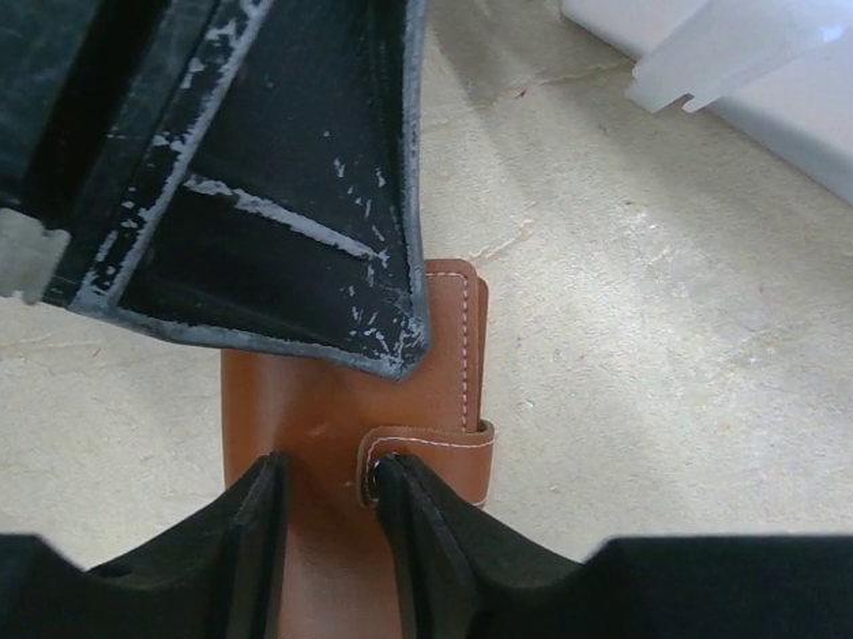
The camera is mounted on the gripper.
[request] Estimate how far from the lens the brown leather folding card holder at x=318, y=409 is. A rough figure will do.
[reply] roughly 6 inches
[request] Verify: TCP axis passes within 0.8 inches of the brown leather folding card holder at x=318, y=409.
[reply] yes
